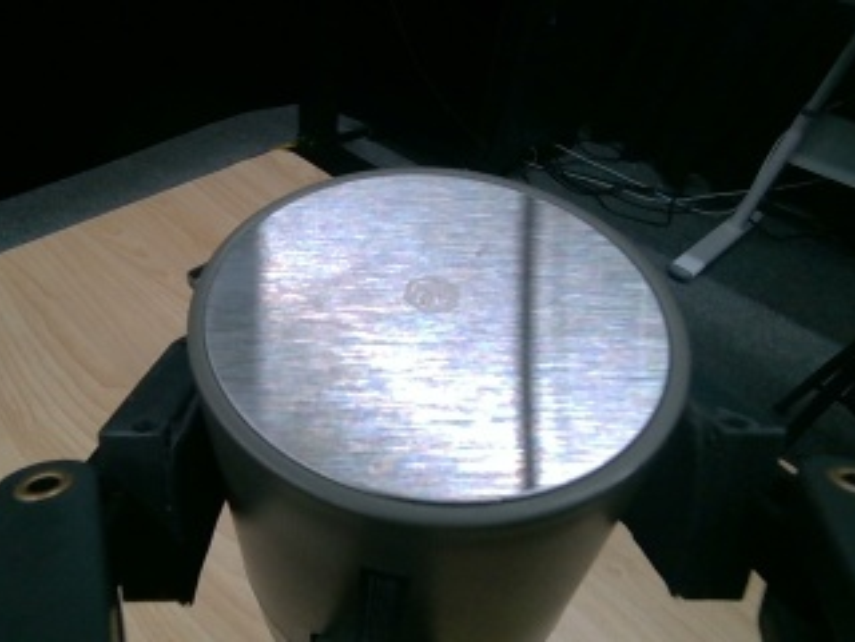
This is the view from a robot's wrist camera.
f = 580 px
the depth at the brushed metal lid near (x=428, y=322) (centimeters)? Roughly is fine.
7 centimeters
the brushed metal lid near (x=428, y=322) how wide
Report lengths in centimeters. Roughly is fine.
6 centimeters
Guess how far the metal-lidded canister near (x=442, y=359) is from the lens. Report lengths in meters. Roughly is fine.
0.07 meters
